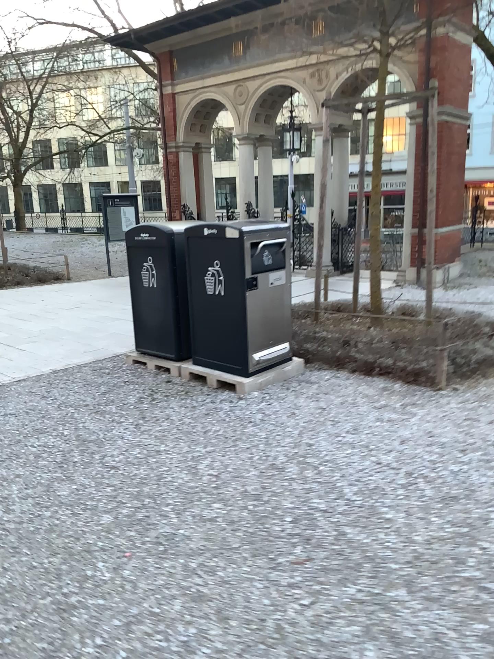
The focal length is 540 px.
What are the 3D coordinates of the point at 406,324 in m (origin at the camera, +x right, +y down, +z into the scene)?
(1.44, 0.02, 4.89)

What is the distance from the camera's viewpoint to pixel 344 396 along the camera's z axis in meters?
4.29

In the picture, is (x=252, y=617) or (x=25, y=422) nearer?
(x=252, y=617)

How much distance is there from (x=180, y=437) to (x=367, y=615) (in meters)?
1.90

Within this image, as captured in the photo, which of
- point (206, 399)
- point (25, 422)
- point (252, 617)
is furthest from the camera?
point (206, 399)

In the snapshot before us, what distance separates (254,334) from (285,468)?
1.50 metres

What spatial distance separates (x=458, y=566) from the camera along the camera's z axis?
2.26 m

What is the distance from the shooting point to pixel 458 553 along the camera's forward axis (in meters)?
2.35

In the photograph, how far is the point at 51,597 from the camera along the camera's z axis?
7.14 ft

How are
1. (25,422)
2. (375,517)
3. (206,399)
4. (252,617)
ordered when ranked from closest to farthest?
(252,617), (375,517), (25,422), (206,399)

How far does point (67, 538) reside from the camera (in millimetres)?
2564

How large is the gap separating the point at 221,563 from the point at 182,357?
2776 millimetres

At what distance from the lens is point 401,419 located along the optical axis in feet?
12.6

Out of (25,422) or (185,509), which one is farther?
(25,422)

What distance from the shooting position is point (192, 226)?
4.68m

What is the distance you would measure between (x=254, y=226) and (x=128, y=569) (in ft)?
9.20

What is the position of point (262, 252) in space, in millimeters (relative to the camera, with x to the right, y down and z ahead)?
(134, -566, 4410)

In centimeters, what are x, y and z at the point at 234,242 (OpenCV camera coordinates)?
(-9, -63, 427)

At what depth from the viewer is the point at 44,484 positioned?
10.1 feet

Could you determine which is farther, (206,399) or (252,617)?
(206,399)

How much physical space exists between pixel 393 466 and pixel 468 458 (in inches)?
18.4

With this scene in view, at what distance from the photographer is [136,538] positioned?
2.56 metres

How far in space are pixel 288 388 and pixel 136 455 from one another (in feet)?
5.02
